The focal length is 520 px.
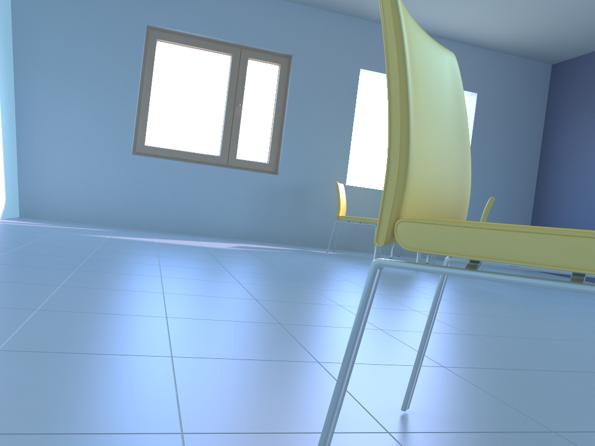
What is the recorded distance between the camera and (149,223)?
5.06m

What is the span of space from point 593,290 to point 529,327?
177cm

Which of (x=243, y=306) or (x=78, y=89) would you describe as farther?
(x=78, y=89)

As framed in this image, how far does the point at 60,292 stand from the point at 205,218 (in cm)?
351

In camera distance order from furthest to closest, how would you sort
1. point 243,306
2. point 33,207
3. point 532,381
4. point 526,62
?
1. point 526,62
2. point 33,207
3. point 243,306
4. point 532,381

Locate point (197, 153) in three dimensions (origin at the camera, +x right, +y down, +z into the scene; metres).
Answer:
(-1.01, -0.70, 5.20)

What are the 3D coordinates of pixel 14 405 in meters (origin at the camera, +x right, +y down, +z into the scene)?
(-0.45, 0.29, 0.82)

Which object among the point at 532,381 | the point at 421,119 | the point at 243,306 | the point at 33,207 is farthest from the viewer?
the point at 33,207

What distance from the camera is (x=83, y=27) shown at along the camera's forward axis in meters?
4.80

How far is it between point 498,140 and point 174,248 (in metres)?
4.27

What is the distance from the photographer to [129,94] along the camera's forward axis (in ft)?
16.2

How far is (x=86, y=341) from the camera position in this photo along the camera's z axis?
1204mm

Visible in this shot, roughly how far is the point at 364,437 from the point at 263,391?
24cm

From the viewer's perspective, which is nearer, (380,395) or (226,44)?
(380,395)

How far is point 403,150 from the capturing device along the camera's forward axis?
0.66 meters

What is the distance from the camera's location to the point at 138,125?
5.05 meters

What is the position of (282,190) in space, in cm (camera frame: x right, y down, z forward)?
(-16, -34, 541)

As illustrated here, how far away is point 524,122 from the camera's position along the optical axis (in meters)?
6.18

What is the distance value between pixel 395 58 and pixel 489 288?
10.2ft

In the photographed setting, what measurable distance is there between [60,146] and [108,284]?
3345 millimetres

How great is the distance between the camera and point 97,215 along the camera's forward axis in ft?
16.2

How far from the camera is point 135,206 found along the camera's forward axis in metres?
5.01

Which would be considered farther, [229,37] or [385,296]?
[229,37]
